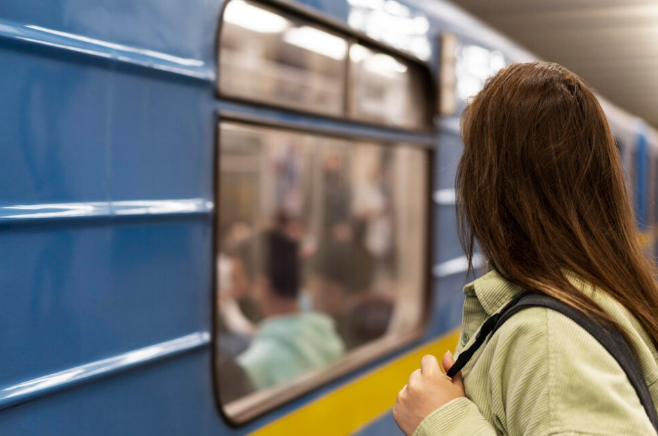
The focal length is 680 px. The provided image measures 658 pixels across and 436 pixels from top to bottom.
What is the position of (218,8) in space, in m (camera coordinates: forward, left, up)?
(1.73, 0.28, 0.53)

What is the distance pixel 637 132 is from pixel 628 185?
20.8 ft

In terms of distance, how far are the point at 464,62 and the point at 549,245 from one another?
7.22 feet

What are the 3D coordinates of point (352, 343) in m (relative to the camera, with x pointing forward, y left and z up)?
(4.54, -0.15, -0.83)

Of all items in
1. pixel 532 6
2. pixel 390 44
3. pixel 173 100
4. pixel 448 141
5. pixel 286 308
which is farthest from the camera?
pixel 532 6

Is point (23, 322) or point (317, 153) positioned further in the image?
point (317, 153)

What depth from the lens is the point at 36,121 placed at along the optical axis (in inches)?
51.0

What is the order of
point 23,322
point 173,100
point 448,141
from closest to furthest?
point 23,322
point 173,100
point 448,141

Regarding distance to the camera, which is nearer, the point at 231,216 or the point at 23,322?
the point at 23,322

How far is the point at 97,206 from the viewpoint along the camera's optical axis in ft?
4.66

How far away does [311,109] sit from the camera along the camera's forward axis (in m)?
2.16

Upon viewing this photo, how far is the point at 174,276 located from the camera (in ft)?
5.34

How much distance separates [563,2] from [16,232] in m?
8.20

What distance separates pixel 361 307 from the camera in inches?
175

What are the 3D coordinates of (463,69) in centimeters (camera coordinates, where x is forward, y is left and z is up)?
(308, -60, 67)

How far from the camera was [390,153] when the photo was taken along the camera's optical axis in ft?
14.1

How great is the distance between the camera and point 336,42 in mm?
2334

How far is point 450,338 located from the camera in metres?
3.13

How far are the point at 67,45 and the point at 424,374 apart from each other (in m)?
0.93

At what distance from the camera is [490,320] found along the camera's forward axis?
1.06 m

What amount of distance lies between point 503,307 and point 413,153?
6.40ft

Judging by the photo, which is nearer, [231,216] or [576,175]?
[576,175]

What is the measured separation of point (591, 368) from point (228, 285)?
3.85 meters
